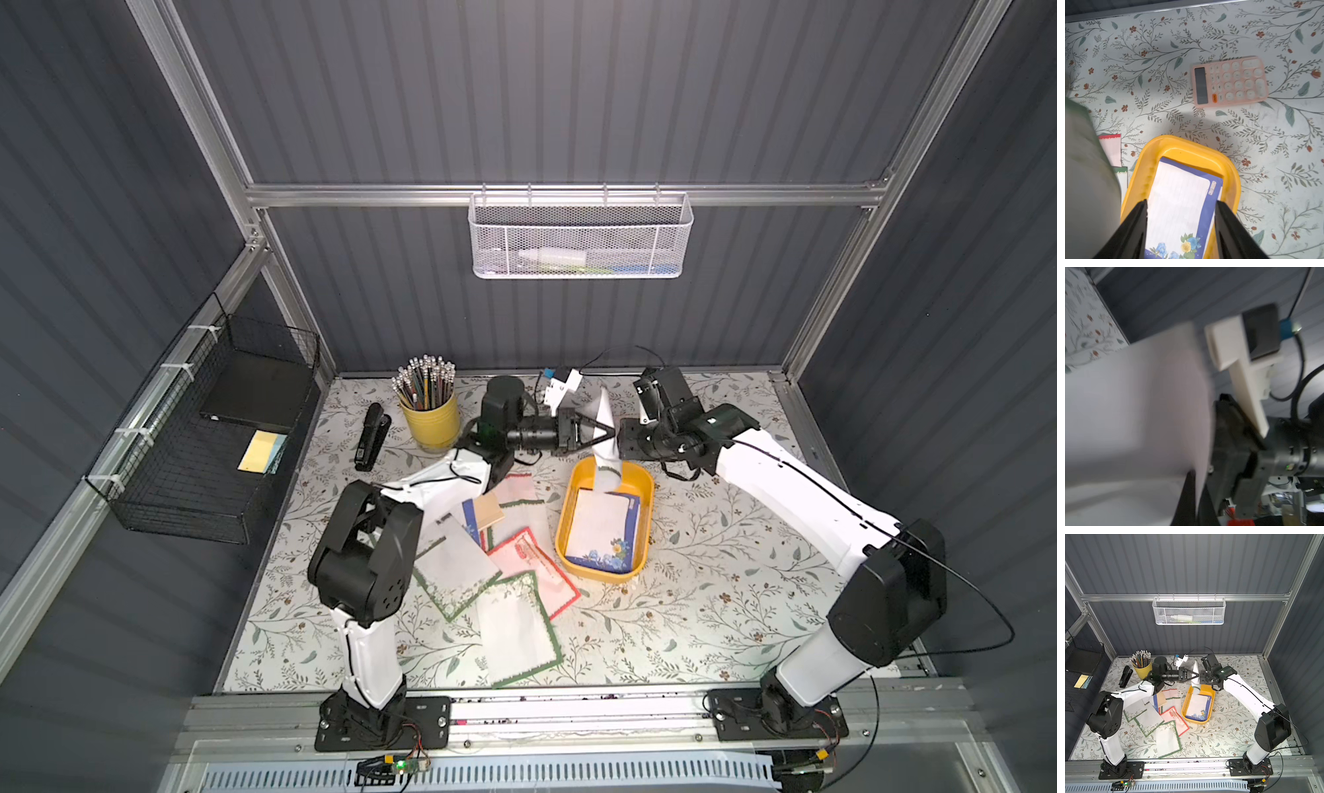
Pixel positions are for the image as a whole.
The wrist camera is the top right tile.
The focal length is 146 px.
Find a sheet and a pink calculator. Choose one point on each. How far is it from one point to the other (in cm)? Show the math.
Sheet: pixel (1178, 198), depth ≈ 26.8 cm
Pink calculator: pixel (1229, 82), depth ≈ 28.6 cm
Offset across the image ≈ 22.9 cm
Depth offset = 28.6 − 26.8 = 1.8 cm
Total distance = √(offset across the image² + depth offset²) = √(22.9² + 1.8²) = 23.0 cm
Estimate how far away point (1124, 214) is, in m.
0.23
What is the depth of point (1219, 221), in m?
0.09
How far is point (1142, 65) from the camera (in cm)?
34.4
